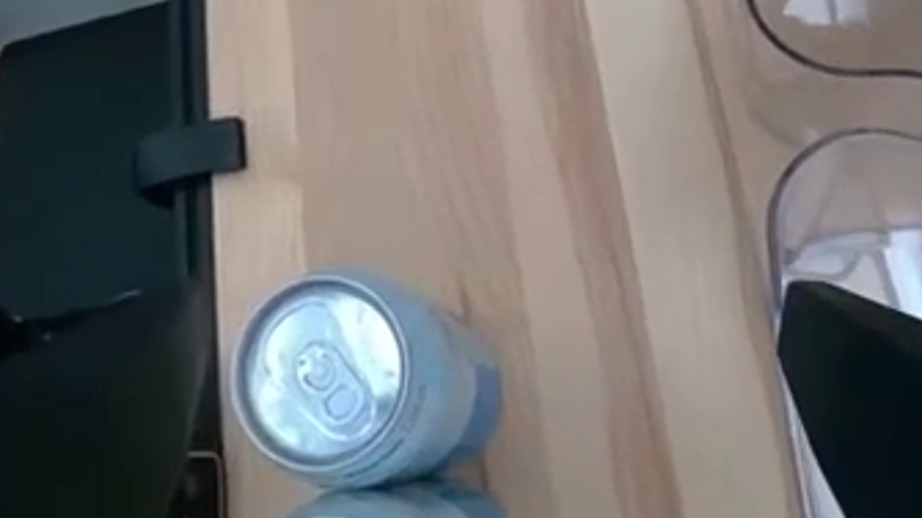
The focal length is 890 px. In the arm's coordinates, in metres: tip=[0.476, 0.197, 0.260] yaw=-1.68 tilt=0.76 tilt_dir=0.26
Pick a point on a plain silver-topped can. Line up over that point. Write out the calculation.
Plain silver-topped can: at (367, 376)
Spot straight below the gripper: (657, 409)
Error right in the image ≈ -0.070 m
Error up in the image ≈ 0.003 m
Image right, in the arm's axes = (cos(yaw), sin(yaw)) = (cos(-1.68), sin(-1.68)) = (-0.109, -0.994)
Image up, in the arm's axes = (-sin(yaw), cos(yaw)) = (0.994, -0.109)
Move = error right × image right + error up × image up = -0.070 × (-0.109, -0.994) + 0.003 × (0.994, -0.109) = (0.011, 0.069) m
New position = tip + move = (0.476, 0.197) + (0.011, 0.069) = (0.487, 0.266) m
Length of the move = √(0.011² + 0.069²) = 0.070 m
Lined up already (within 0.02 m)? 0.070 ≥ 0.02, so no
